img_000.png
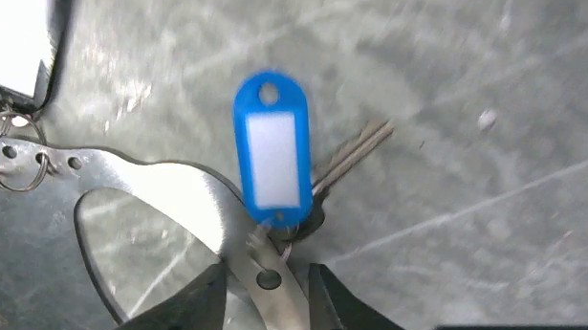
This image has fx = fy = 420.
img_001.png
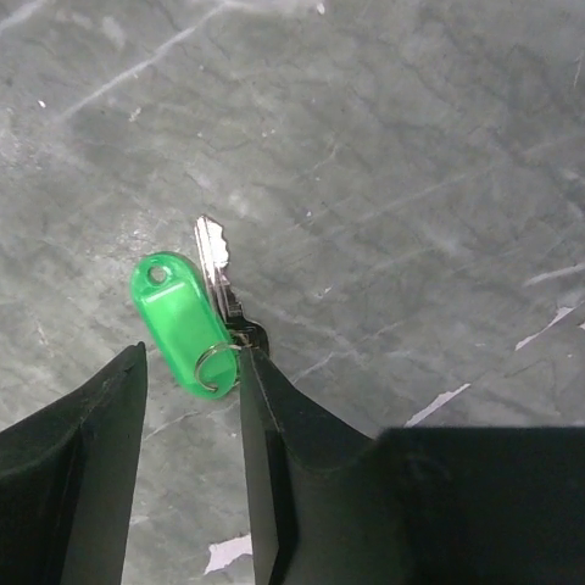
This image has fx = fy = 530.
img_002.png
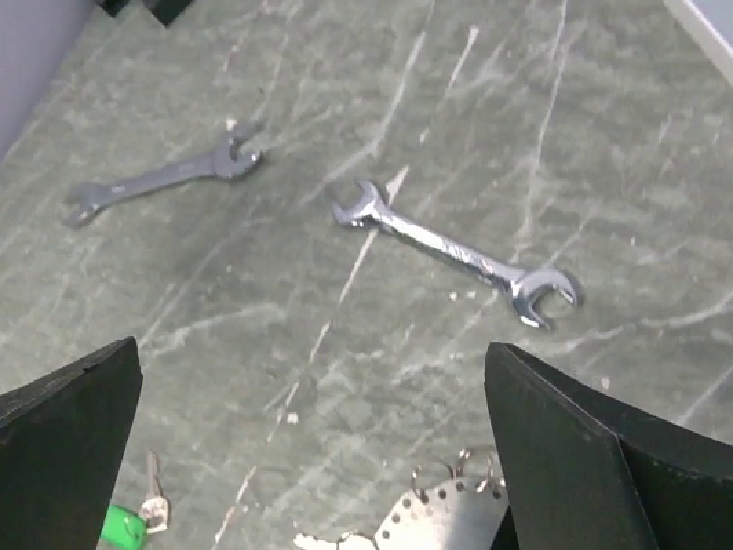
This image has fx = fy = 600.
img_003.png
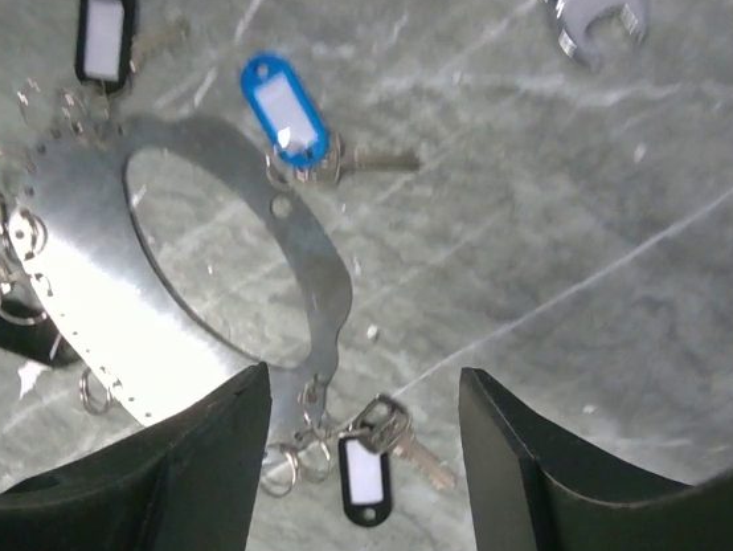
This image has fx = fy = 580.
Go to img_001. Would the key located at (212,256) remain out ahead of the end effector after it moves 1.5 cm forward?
yes
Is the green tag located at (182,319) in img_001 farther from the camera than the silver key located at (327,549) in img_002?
no
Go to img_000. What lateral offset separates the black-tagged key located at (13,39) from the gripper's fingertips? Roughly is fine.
left 7 cm
